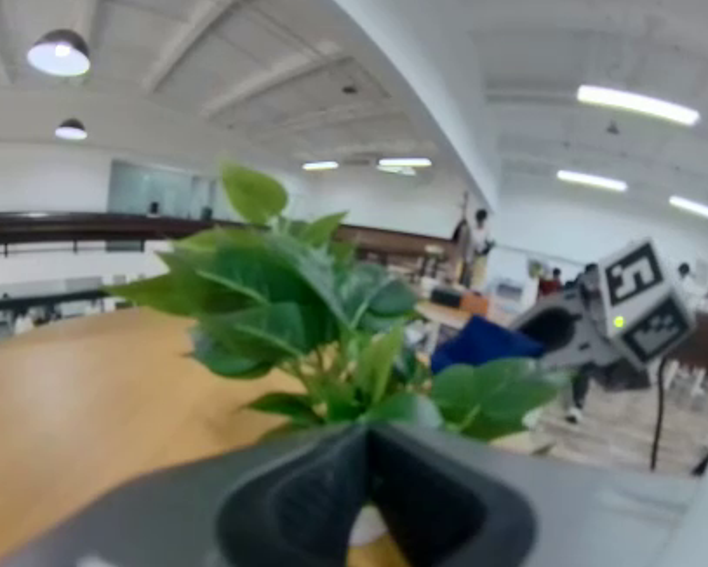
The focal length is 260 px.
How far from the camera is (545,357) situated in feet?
0.700

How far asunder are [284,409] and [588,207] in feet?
21.366

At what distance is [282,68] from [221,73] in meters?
1.159

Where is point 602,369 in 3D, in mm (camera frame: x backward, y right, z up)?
(-172, 223, -76)

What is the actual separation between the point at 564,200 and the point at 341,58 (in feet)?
16.307

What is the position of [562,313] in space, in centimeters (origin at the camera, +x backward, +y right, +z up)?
(-22.9, 22.0, -3.1)

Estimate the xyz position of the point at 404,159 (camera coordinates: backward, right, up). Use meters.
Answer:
(-5.286, 1.064, 2.685)

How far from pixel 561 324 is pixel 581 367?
6.4 centimetres

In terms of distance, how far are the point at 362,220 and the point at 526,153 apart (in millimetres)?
3910

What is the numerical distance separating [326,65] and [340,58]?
273 millimetres

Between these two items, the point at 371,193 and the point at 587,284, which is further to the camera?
the point at 371,193

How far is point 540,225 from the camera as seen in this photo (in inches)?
186.58

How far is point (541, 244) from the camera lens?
185.88 inches

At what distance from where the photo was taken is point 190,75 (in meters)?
3.451

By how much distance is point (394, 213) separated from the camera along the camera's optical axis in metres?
6.048

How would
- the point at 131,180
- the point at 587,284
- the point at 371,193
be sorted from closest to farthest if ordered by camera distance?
the point at 587,284 < the point at 131,180 < the point at 371,193

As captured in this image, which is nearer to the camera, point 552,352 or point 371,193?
point 552,352

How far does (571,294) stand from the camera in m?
0.231

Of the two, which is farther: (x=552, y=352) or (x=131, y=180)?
(x=131, y=180)

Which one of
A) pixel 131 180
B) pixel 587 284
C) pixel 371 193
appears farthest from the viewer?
pixel 371 193

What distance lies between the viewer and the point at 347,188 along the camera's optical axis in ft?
21.392

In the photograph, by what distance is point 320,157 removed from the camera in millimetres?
6024

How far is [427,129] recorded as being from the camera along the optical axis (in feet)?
7.406
